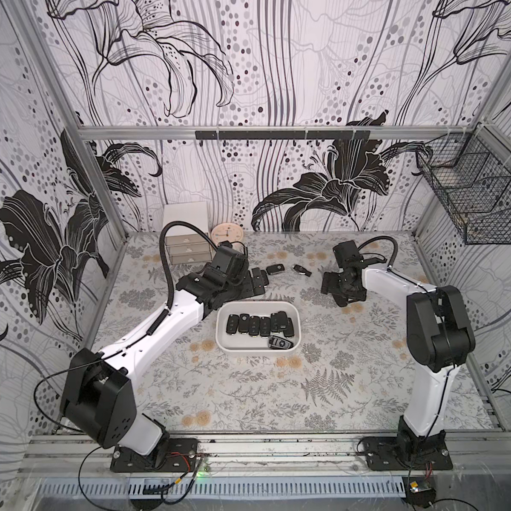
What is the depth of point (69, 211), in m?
0.922
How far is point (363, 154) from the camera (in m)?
1.024
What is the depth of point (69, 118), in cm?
87.9
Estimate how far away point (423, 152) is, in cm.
101.1
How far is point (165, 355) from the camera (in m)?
0.919
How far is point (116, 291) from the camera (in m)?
1.065
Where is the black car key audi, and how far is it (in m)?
(279, 320), 0.967 m
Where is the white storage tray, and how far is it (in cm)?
(239, 342), 94.3 cm
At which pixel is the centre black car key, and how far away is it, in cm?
(265, 324), 96.0 cm
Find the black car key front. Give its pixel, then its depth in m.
(254, 322), 0.968 m
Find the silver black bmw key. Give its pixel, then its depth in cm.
(275, 342), 92.7 cm
